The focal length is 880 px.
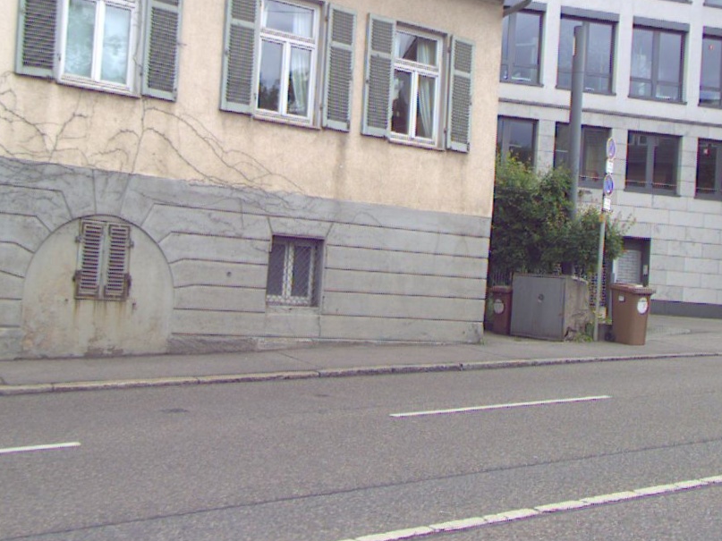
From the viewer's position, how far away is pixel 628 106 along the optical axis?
31006 mm

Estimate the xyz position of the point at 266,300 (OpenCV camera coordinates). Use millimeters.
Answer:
(-1411, 420, 12866)

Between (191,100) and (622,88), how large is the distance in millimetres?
22335

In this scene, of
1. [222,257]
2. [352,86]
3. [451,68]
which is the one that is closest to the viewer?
[222,257]

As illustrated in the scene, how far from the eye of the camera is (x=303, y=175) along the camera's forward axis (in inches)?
516

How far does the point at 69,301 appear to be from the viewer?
36.5 feet

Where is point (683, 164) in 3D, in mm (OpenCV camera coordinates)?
(11143, -3572, 31625)

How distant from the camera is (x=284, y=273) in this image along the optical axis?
1326 centimetres

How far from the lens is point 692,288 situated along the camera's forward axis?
104 feet

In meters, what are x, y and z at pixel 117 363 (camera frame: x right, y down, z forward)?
(-2.99, 1.09, 10.61)

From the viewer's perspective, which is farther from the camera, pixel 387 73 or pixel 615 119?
pixel 615 119

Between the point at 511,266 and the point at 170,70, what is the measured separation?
8200mm

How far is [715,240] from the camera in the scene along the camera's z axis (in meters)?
32.0

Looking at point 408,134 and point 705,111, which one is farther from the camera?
point 705,111

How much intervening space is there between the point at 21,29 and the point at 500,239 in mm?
10938

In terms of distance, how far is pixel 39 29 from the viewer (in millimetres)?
10640

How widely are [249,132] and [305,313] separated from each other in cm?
274

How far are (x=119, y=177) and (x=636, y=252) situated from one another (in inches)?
944

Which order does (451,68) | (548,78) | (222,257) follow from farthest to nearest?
1. (548,78)
2. (451,68)
3. (222,257)

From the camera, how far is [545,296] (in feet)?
54.5

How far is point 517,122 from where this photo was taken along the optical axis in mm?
32636

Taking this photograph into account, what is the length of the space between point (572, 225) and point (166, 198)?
8.49 m
